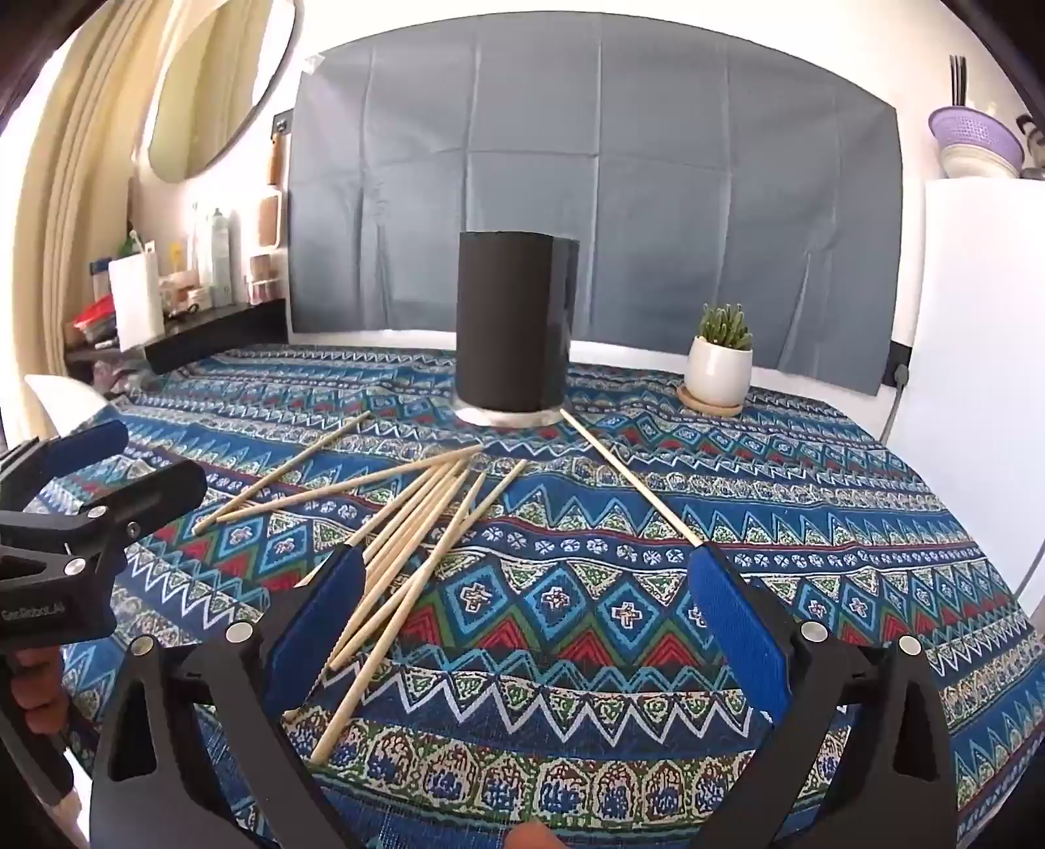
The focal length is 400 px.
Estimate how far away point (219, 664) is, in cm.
4.8
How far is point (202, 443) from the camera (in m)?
0.28
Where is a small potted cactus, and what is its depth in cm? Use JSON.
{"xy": [720, 354], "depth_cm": 38.4}
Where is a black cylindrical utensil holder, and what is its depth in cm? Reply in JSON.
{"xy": [516, 281], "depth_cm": 29.9}
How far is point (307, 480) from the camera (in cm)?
24.9
